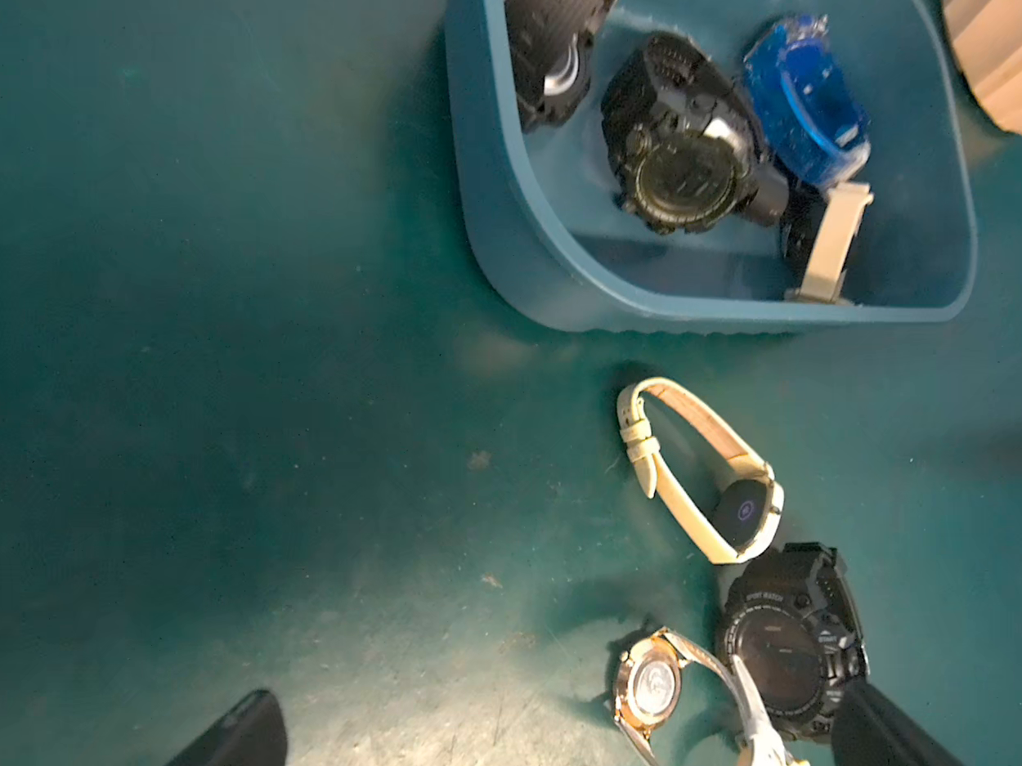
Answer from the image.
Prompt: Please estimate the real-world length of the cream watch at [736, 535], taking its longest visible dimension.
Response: 78 mm

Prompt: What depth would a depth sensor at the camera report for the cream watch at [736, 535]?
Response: 220 mm

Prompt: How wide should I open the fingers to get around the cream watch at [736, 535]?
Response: 41 mm

